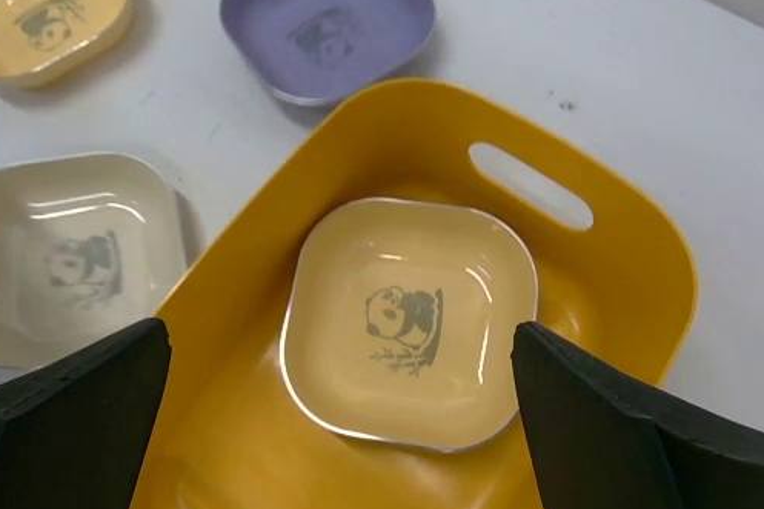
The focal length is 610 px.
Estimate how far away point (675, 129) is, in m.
0.434
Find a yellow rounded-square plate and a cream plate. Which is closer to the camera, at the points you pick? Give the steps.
Yellow rounded-square plate: pixel (414, 292), depth: about 37.6 cm
Cream plate: pixel (76, 239), depth: about 43.0 cm
Depths: 37.6 < 43.0
Answer: yellow rounded-square plate
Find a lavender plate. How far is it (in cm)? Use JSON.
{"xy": [328, 14], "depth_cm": 48.1}
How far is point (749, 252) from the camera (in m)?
0.402
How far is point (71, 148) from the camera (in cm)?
45.5
